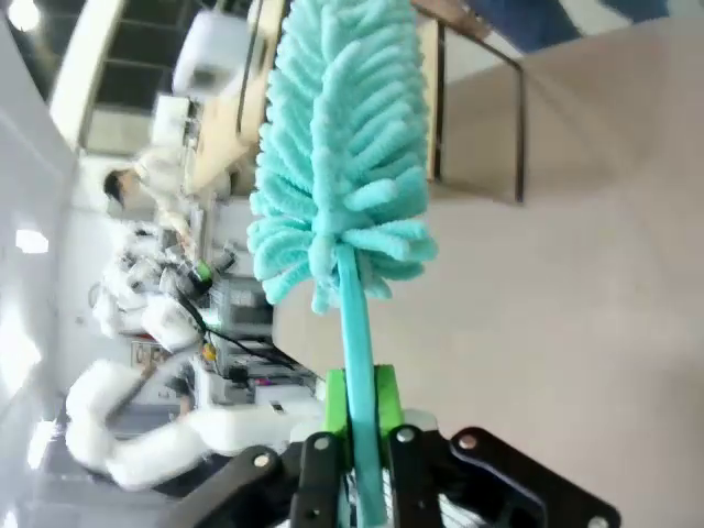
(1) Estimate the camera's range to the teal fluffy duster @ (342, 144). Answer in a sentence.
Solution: Along the camera's viewing axis, the teal fluffy duster @ (342, 144) is 0.16m out.
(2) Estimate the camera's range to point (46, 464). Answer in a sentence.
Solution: Along the camera's viewing axis, point (46, 464) is 2.90m out.
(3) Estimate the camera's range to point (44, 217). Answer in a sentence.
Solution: Along the camera's viewing axis, point (44, 217) is 3.81m out.
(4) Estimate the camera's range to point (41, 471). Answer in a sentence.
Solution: Along the camera's viewing axis, point (41, 471) is 2.75m out.
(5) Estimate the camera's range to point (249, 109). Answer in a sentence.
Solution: Along the camera's viewing axis, point (249, 109) is 0.33m out.
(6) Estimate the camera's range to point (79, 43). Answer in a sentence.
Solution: Along the camera's viewing axis, point (79, 43) is 4.32m out.
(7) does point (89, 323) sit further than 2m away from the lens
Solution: Yes.
